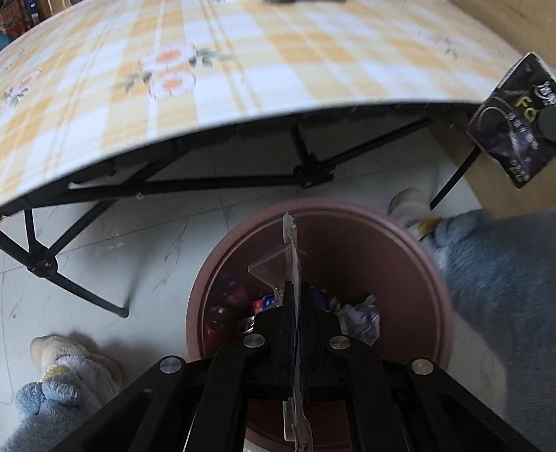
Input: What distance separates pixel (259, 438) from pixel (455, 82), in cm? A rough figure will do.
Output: My estimate is 34 centimetres.
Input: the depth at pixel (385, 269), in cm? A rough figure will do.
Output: I'd estimate 32 centimetres.
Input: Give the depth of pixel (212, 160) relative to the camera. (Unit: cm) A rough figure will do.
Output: About 71 centimetres from the camera.
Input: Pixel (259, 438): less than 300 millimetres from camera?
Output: Yes
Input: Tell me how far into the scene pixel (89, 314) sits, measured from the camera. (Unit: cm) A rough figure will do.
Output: It's roughly 51 centimetres from the lens.
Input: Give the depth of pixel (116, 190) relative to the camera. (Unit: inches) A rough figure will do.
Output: Looks like 8 inches.
